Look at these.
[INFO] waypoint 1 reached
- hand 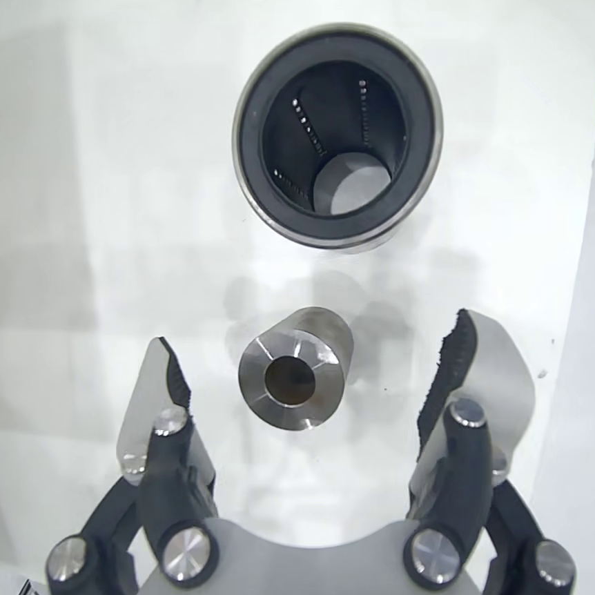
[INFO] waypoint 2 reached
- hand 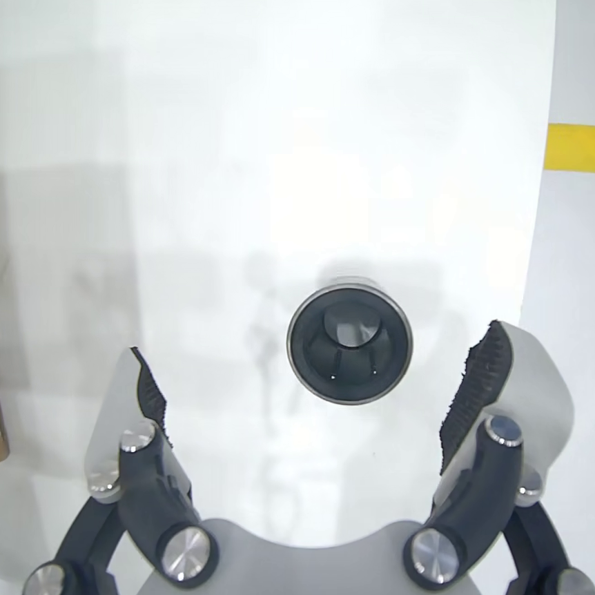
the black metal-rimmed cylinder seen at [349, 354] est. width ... 49 mm
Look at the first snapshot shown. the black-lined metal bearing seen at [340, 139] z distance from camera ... 122 mm
